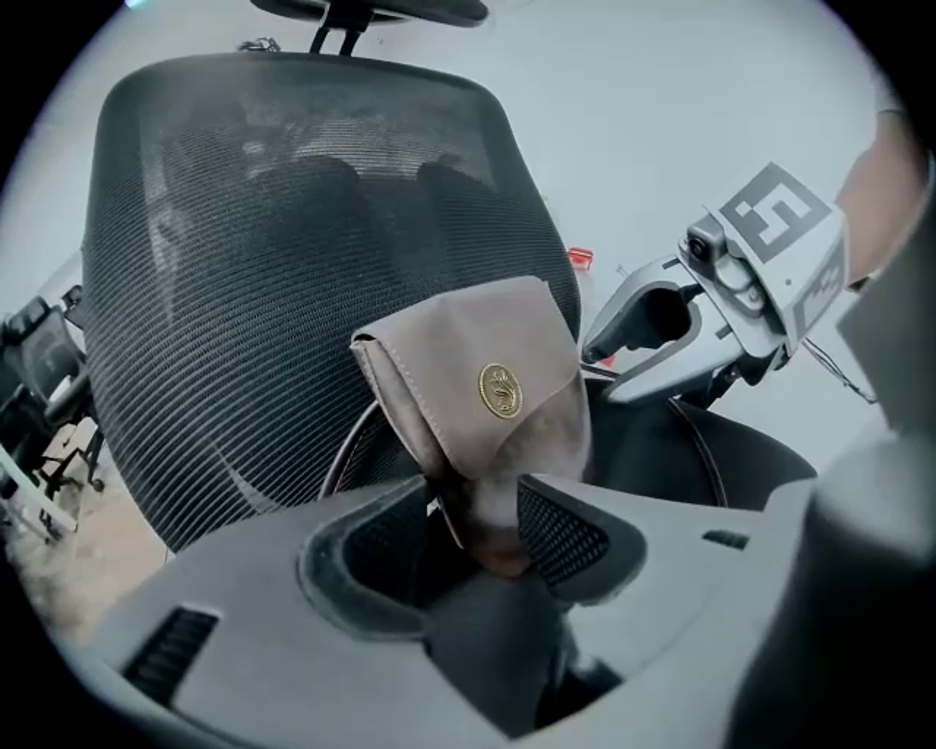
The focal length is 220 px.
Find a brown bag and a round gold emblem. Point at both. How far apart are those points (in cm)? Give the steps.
Brown bag: pixel (473, 373), depth ≈ 11.2 cm
Round gold emblem: pixel (502, 394), depth ≈ 11.9 cm
Gap in the image plane ≈ 2.0 cm
Depth gap = 11.9 - 11.2 = 0.7 cm
Distance = √(gap in the image plane² + depth gap²) = √(2.0² + 0.7²) = 2.1 cm
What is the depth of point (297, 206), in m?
0.09
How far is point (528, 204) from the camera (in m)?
0.24
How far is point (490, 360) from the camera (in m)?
0.12
